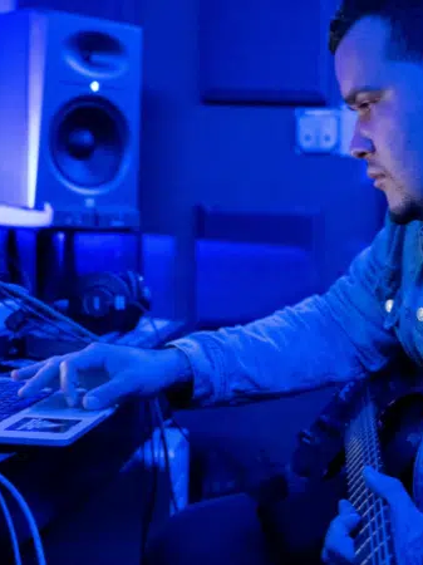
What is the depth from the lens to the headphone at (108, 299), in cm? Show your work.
Edges: (67, 304), (150, 304)
Actual span across the view ≈ 18.4 cm
Apparent span = 150 − 67 = 83 px
Focal length ≈ 730 px
Depth = focal length × actual span ÷ apparent span = 730 × 18.4 ÷ 83 = 161.8 cm
